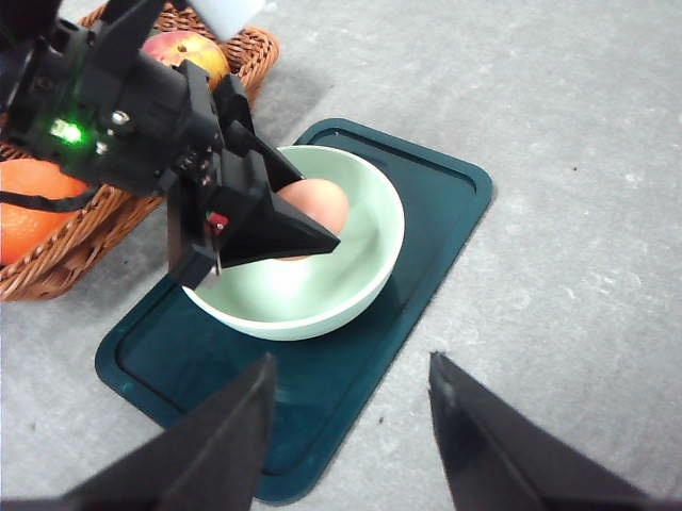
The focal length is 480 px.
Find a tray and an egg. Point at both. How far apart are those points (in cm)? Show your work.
Tray: at (168, 353), depth ≈ 30.3 cm
Egg: at (321, 199), depth ≈ 27.6 cm
Offset across the image ≈ 13.5 cm
Depth offset = 30.3 - 27.6 = 2.7 cm
Total distance = √(offset across the image² + depth offset²) = √(13.5² + 2.7²) = 13.8 cm
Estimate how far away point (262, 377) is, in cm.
10.9
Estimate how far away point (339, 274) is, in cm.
31.7
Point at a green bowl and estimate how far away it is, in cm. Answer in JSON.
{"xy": [273, 298], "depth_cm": 31.3}
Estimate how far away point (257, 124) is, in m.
0.429
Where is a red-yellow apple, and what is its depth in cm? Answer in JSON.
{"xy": [168, 47], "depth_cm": 36.5}
